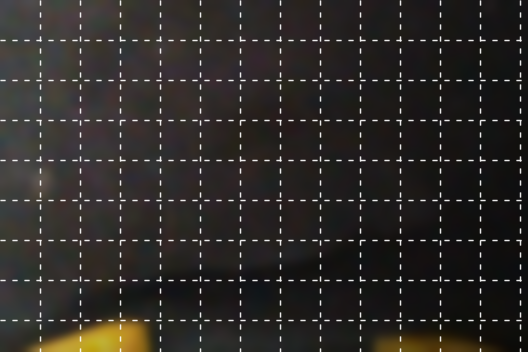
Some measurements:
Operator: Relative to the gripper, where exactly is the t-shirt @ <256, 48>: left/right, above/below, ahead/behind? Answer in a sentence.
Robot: It needs 0.1 cm to the left, 4.7 cm up and 1.1 cm forward.
